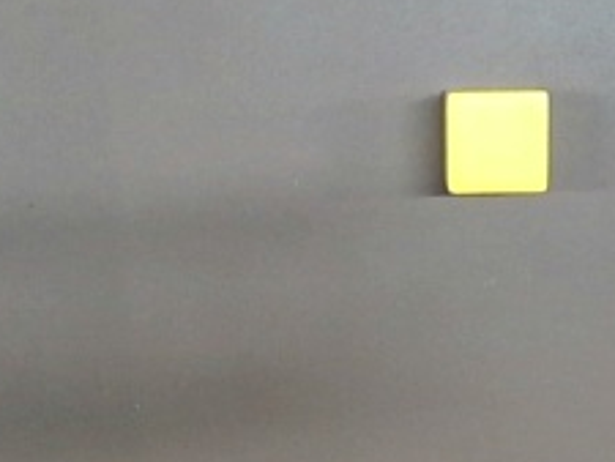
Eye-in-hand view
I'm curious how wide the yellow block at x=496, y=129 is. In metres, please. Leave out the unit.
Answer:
0.050
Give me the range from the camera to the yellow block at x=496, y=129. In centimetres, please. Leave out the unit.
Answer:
52.4
